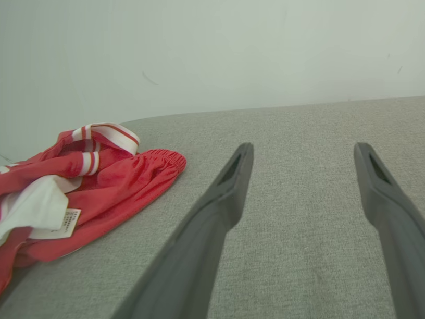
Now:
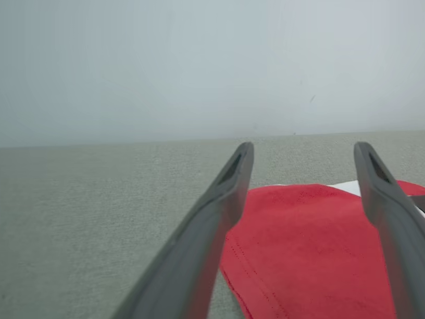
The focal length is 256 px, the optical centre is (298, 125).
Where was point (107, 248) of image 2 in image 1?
[279, 154]
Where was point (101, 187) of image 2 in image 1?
[262, 126]
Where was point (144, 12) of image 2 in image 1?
[264, 11]
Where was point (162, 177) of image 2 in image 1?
[298, 120]
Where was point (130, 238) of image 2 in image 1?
[291, 150]
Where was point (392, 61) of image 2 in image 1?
out of view
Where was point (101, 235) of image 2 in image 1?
[273, 148]
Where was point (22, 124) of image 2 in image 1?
[187, 105]
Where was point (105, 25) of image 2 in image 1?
[238, 25]
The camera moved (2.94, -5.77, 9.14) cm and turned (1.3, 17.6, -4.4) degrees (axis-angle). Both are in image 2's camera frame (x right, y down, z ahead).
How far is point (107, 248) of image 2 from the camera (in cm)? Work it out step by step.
In image 1: (279, 154)
Lens distortion: too large to triangulate
Depth ≈ 18.6 cm
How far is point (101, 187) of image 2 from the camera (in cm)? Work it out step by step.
In image 1: (262, 126)
Lens distortion: too large to triangulate
Depth ≈ 24.0 cm
